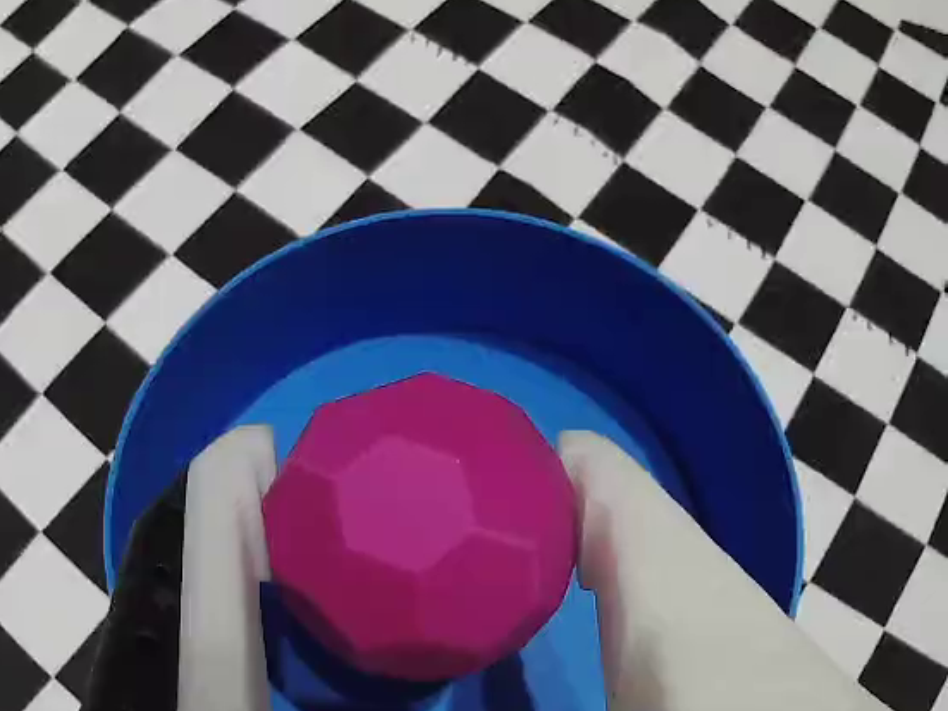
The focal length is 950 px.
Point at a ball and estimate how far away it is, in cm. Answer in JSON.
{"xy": [418, 522], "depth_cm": 9.8}
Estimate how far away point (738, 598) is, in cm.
8.1
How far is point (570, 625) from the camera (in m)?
0.156
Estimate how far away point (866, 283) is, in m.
0.195
